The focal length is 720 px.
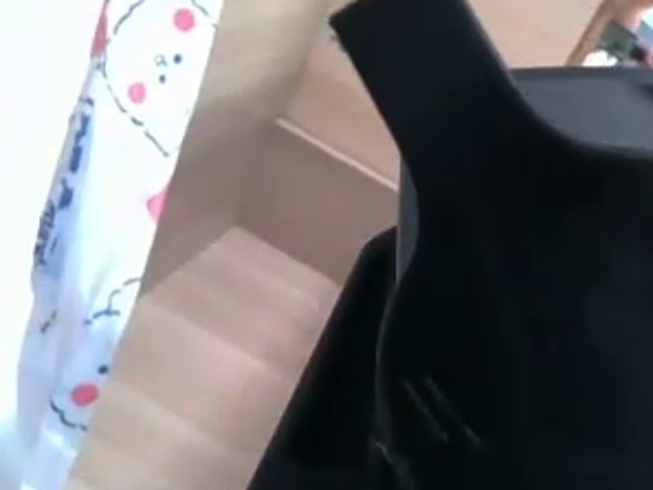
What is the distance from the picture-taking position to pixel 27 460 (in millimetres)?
419

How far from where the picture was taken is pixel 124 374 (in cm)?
62.5

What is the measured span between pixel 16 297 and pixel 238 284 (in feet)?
1.509

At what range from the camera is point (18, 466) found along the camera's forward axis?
388mm

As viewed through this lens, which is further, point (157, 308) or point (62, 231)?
point (157, 308)

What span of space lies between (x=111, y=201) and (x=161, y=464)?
10.33 inches

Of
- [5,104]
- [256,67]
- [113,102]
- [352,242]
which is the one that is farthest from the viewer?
[352,242]

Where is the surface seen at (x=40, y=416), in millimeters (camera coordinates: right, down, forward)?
(-154, 95, 423)

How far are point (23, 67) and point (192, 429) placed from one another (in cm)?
41.0

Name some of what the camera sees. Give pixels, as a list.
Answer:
- dark packet (596, 335)

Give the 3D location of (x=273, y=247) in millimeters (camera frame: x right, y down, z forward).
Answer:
(-57, 4, 857)

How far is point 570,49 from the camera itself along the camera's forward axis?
2.244ft

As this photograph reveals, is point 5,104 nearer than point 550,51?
Yes

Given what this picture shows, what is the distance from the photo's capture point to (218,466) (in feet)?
1.955

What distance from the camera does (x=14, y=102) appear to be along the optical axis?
0.269 m

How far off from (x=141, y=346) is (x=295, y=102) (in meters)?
0.309

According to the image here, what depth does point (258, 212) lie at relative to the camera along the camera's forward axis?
0.849m

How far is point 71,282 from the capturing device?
420mm
